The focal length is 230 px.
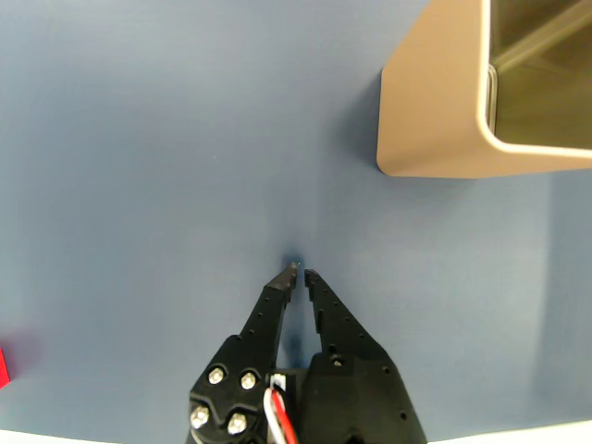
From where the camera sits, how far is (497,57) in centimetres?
15.0

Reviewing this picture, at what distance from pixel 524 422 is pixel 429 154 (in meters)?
0.23

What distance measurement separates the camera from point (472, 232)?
0.16 m

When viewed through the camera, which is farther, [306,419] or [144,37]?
[144,37]

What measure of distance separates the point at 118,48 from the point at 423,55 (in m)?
0.20

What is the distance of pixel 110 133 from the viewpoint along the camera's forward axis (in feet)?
0.53

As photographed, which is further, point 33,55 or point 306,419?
point 33,55

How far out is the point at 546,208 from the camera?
16.5 centimetres

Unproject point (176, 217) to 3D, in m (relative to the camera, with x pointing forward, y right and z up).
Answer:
(0.162, -0.081, 0.003)

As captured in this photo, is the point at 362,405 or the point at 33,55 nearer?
the point at 362,405

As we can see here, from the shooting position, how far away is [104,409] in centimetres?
16.8

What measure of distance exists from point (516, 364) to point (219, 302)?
229 millimetres

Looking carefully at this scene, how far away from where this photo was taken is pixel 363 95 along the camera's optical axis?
16.0cm

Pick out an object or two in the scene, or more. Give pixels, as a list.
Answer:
- red cube [3,364]

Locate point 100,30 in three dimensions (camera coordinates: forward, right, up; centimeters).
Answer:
(15.8, -13.5, 13.6)

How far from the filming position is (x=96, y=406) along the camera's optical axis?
6.63 inches

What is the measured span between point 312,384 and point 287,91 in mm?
168

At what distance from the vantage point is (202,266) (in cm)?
16.4
